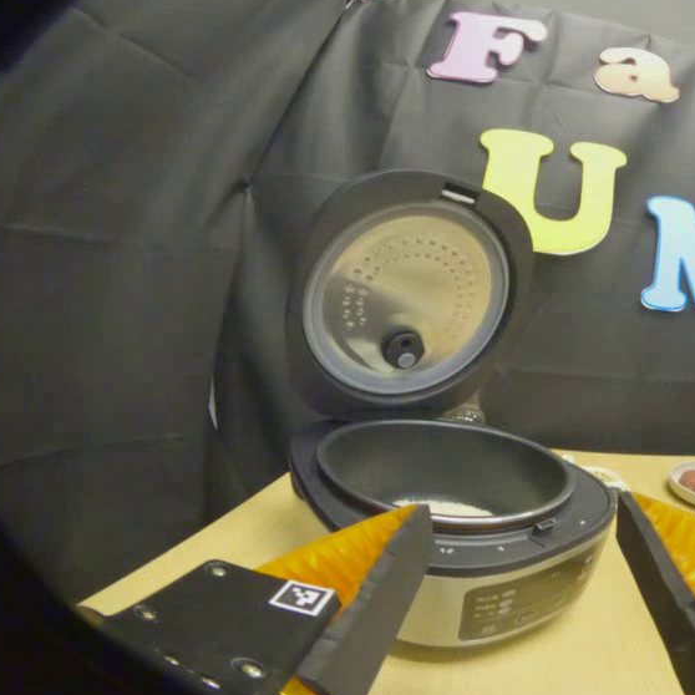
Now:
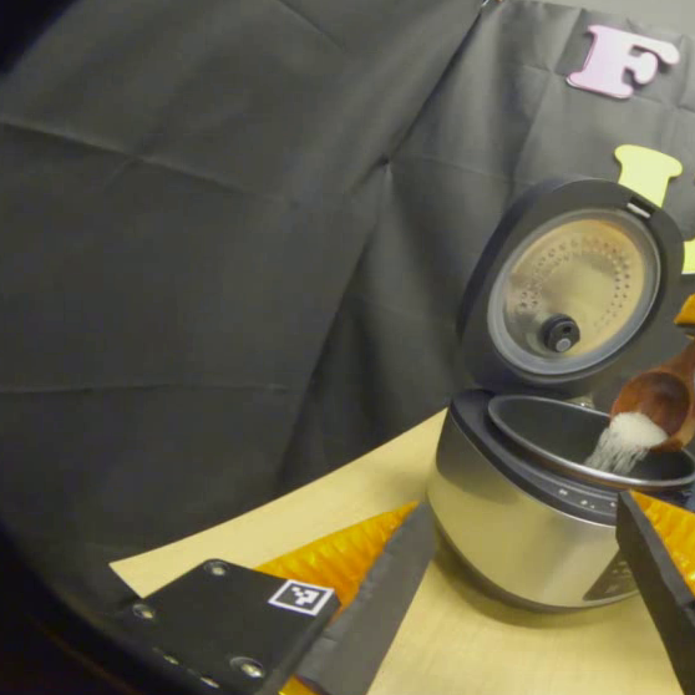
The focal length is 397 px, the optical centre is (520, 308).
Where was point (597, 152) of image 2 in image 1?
[461, 141]
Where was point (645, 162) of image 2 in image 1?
[514, 144]
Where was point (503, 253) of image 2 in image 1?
[303, 272]
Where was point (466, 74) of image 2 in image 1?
[323, 81]
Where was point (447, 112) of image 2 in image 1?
[305, 124]
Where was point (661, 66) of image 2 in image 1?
[528, 45]
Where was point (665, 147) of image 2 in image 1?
[535, 126]
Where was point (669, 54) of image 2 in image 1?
[536, 31]
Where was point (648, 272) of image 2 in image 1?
[493, 263]
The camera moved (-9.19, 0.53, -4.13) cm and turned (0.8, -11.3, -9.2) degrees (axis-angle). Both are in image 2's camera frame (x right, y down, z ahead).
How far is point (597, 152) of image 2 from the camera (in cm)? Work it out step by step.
Same point in image 1: (461, 141)
Lens distortion: too large to triangulate
Depth by eye ≈ 91.5 cm
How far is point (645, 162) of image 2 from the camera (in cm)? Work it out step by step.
Same point in image 1: (514, 144)
Lens distortion: too large to triangulate
Depth by eye ≈ 90.2 cm
